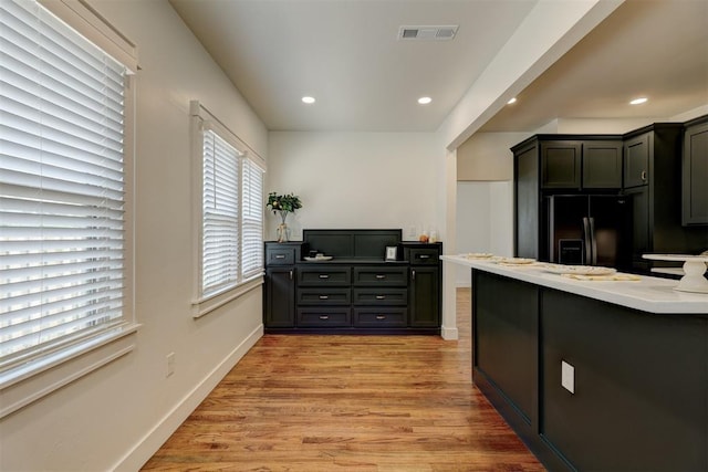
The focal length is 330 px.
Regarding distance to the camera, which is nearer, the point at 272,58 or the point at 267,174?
the point at 272,58

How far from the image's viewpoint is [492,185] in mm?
7848

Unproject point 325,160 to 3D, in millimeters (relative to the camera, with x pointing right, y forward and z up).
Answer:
(-396, 4566, 1057)

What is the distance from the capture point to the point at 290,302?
414 cm

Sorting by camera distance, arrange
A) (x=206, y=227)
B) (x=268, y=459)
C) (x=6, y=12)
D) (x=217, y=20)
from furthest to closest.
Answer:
(x=206, y=227) → (x=217, y=20) → (x=268, y=459) → (x=6, y=12)

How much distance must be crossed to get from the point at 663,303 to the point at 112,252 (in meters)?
2.16

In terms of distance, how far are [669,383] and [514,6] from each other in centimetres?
213

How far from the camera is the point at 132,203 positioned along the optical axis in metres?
1.68

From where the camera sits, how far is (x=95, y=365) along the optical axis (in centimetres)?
144

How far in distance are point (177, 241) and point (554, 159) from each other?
4.21 metres

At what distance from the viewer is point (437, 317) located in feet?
13.5

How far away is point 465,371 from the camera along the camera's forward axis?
303cm

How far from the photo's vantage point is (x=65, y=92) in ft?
4.29

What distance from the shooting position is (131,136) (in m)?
1.67

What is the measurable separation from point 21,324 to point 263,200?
10.5 feet

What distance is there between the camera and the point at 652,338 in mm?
1191

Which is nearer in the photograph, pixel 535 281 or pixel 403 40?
pixel 535 281

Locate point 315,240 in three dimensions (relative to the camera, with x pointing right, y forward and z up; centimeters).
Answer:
(-54, 459, -6)

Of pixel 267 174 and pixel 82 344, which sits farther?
pixel 267 174

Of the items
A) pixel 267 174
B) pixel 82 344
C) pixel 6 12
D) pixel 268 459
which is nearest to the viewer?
pixel 6 12

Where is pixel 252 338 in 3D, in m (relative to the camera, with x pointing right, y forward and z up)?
(-1.16, 3.71, -1.18)

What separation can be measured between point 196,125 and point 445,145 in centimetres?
286

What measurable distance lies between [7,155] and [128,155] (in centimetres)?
58
